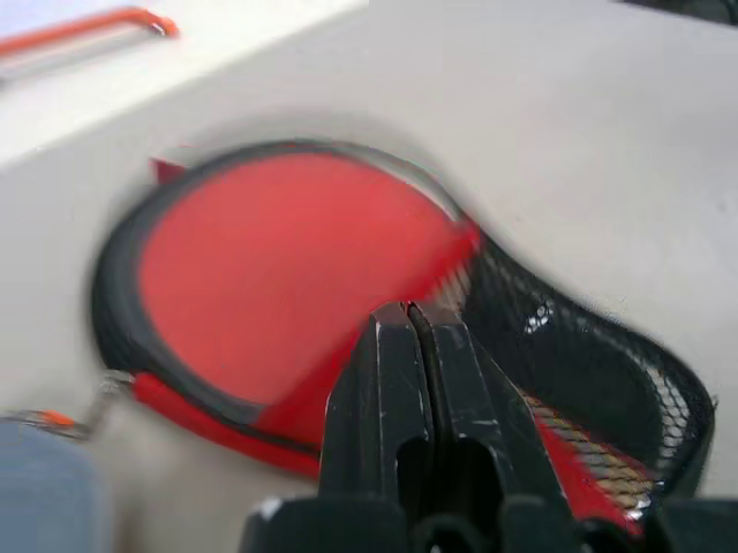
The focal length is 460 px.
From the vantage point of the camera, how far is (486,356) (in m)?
0.07

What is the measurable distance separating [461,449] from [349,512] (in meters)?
0.02

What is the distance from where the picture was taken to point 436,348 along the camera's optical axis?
0.237ft

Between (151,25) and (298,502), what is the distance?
521 millimetres

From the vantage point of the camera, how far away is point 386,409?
0.06 m

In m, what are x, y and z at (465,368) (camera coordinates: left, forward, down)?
(-0.015, 0.069, 0.014)

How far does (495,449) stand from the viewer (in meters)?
0.06

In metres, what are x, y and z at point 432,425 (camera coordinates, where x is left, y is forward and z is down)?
(-0.009, 0.062, 0.020)

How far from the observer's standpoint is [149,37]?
43.6 centimetres

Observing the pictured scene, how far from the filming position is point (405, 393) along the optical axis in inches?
2.53

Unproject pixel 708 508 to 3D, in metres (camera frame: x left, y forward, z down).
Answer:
(-0.039, 0.051, 0.026)

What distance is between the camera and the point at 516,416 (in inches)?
2.52

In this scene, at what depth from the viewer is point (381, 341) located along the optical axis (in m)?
0.07

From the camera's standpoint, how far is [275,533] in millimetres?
48
